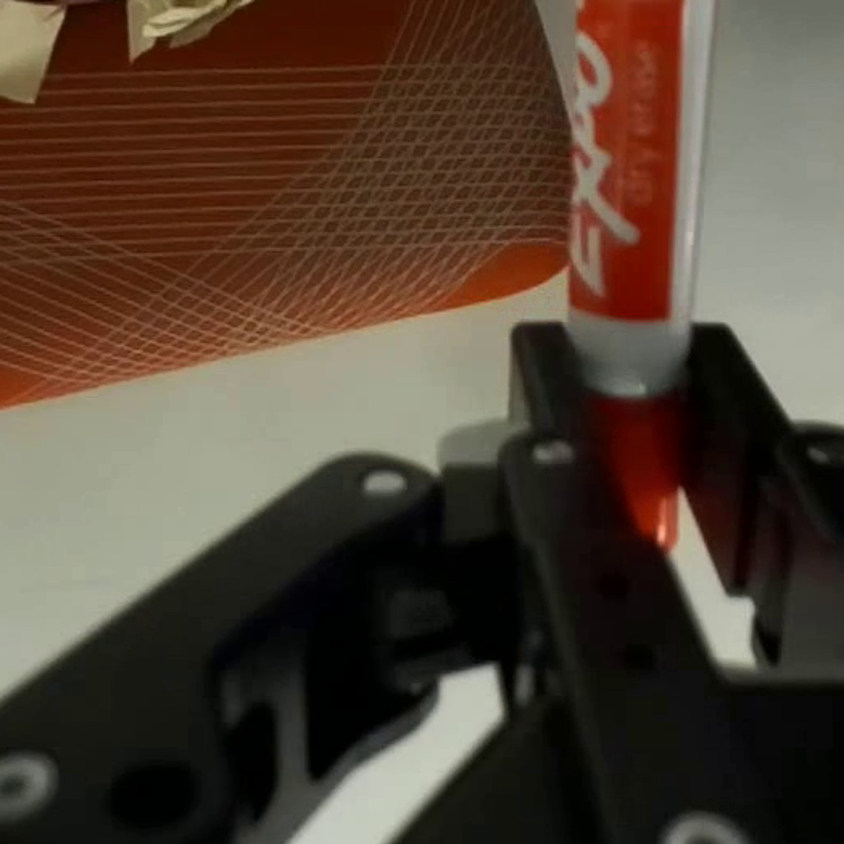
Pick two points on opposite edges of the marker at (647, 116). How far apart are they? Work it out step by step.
Actual span ≈ 1.7 cm
Edges: (572, 114), (702, 118)
Span in the image = √((702 - 572)² + (118 - 114)²) = 130 px
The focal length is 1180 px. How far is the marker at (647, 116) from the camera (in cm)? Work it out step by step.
Depth = focal length · actual span / span in the image = 1180 · 1.7 / 130 = 15.4 cm
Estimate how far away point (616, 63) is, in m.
0.148
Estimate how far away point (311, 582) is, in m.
0.105
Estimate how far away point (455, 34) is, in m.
1.178
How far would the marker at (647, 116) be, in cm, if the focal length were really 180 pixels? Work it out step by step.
Depth = focal length · actual span / span in the image = 180 · 1.7 / 130 = 2.4 cm
